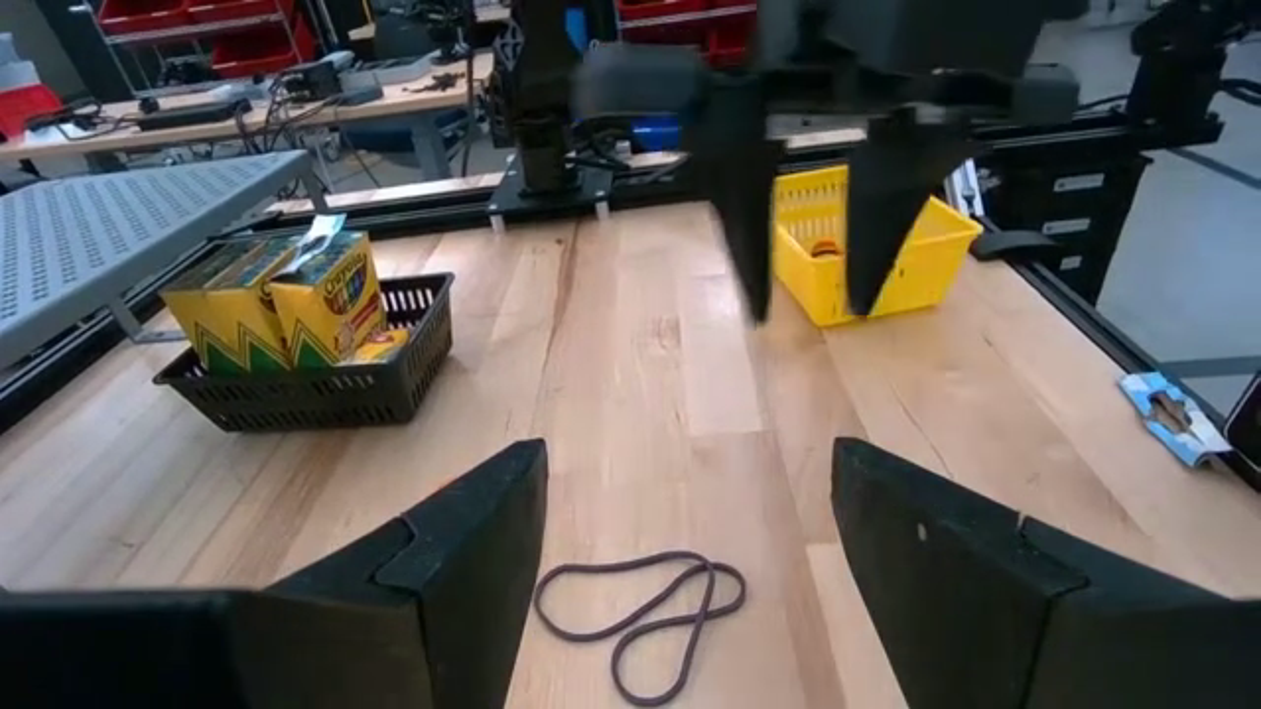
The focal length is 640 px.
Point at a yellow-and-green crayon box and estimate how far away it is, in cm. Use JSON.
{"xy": [326, 288], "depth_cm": 35.7}
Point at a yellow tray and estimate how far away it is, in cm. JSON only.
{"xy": [812, 190], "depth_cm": 51.2}
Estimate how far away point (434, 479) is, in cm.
34.6
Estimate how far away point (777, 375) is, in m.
0.385
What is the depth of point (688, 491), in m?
0.315
